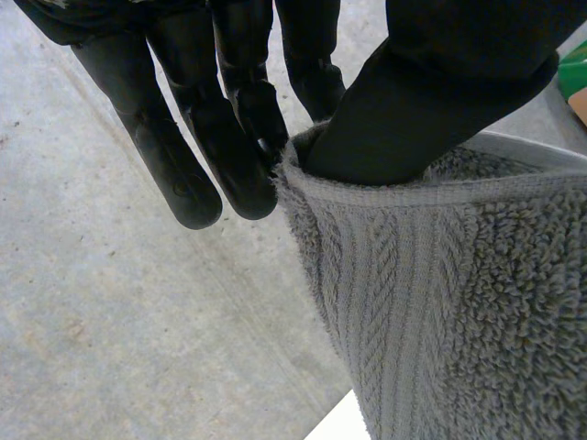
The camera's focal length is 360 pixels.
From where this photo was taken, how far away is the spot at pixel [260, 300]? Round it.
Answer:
roughly 71 cm
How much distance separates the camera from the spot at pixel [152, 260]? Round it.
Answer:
roughly 67 cm
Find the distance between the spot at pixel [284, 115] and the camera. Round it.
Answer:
roughly 84 cm
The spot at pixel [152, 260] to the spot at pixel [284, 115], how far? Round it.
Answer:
roughly 44 cm
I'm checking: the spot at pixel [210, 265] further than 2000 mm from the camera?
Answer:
no
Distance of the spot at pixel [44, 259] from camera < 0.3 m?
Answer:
no
